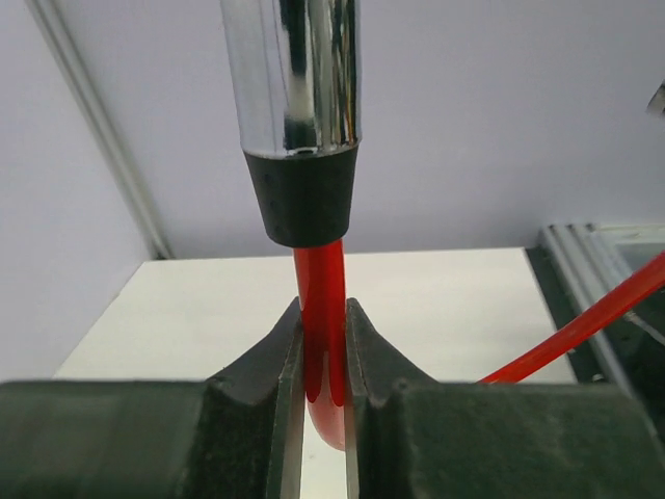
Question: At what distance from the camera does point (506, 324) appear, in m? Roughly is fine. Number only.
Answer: 0.54

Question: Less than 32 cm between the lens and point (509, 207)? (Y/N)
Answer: N

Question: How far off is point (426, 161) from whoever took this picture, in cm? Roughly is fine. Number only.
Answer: 66

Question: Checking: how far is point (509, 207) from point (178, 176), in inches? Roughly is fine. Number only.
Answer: 23

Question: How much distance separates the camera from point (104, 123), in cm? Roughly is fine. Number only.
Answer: 67

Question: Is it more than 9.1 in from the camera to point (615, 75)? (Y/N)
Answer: Y

